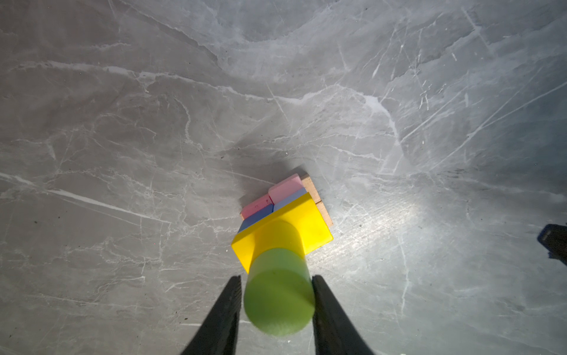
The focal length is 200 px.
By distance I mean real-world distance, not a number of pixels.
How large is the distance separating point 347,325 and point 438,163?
0.189 metres

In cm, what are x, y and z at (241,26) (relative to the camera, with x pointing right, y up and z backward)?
(-3.1, 12.3, -17.8)

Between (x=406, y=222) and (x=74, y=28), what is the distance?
361 millimetres

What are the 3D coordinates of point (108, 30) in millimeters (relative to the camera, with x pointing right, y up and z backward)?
(-154, 124, -183)

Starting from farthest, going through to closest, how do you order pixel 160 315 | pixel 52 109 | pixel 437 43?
pixel 160 315 > pixel 52 109 > pixel 437 43

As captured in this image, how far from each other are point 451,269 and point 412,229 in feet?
0.196

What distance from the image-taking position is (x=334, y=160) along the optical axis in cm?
19.2

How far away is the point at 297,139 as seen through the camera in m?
0.191

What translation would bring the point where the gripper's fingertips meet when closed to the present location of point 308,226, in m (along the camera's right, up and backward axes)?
(0.021, 0.020, -0.031)

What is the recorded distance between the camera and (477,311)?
0.211 m

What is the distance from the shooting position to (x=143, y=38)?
18.3 cm

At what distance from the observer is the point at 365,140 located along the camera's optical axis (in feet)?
0.618

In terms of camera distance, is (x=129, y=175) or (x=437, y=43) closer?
(x=437, y=43)

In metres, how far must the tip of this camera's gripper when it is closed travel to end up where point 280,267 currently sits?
0.019

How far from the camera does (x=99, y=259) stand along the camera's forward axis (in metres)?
0.220

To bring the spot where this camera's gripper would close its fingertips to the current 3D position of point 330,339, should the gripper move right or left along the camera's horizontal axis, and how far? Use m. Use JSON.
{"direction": "right", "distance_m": 0.019}

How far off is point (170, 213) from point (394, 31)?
266mm

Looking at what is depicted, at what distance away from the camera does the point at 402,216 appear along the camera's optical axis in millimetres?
198

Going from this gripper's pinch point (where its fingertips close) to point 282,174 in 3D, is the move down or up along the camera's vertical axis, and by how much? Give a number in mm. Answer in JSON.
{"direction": "up", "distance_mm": 51}

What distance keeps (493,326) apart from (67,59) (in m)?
0.502

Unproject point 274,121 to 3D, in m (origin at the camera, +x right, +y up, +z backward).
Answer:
(-0.002, 0.047, -0.189)

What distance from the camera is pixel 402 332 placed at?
219 millimetres

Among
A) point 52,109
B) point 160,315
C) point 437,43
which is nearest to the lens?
point 437,43

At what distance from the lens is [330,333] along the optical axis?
0.217 feet

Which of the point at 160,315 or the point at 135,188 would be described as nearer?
the point at 135,188

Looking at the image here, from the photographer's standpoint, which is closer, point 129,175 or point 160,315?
point 129,175

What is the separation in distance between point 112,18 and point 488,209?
0.394 metres
